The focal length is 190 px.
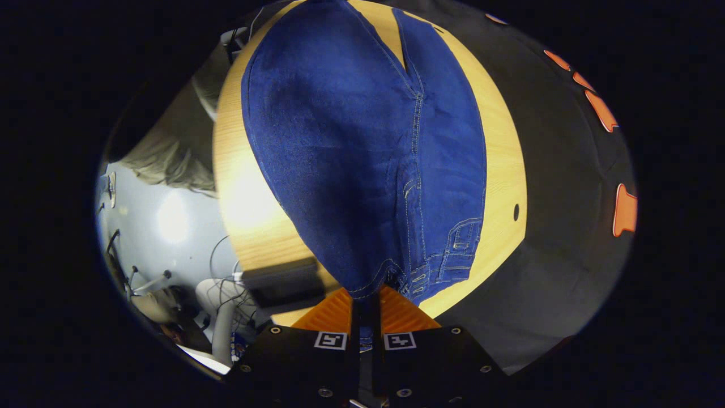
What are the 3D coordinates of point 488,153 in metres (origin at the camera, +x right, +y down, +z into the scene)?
(0.261, -0.129, 0.298)

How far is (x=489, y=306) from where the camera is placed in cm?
41.8

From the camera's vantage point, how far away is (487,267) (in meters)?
0.351

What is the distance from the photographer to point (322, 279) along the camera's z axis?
17.5 centimetres

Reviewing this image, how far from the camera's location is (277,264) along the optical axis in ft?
0.538

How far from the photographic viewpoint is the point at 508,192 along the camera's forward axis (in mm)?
356

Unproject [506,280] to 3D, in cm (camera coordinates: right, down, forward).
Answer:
(46.7, 26.9, 41.0)

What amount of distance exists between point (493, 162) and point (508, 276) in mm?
423

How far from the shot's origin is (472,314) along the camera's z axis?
0.436 metres

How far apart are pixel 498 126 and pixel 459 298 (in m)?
0.484

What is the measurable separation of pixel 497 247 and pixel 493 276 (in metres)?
0.195

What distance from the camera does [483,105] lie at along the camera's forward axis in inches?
11.53

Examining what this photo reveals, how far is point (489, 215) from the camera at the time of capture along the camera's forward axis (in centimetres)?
31.5

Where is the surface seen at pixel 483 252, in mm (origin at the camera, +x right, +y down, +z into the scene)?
(262, 109, 323)

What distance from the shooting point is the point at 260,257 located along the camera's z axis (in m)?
0.156
